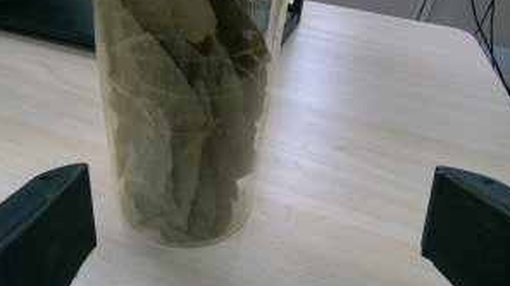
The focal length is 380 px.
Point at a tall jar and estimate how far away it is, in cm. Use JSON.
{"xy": [190, 2], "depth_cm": 10.6}
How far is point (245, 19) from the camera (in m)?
0.11
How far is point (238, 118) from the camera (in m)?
0.13
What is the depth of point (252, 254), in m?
0.16
